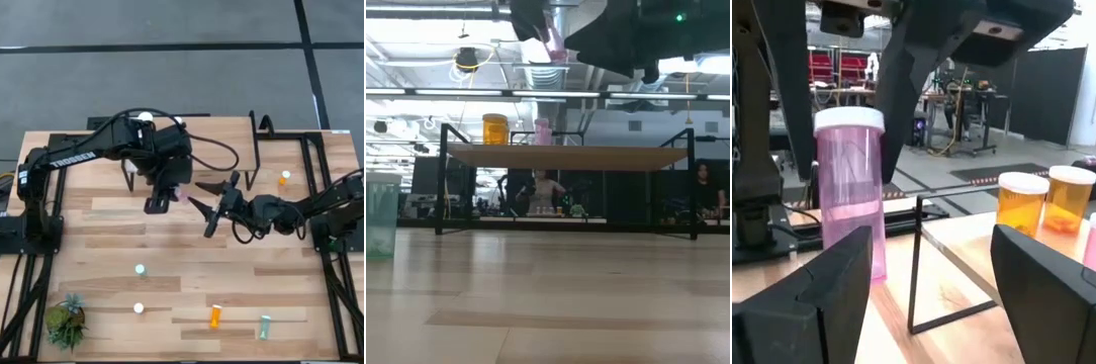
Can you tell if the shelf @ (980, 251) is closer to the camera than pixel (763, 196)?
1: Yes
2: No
1: Yes
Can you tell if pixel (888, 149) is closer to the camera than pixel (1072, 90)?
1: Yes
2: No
1: Yes
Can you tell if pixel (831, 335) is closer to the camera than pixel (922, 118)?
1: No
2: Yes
2: Yes
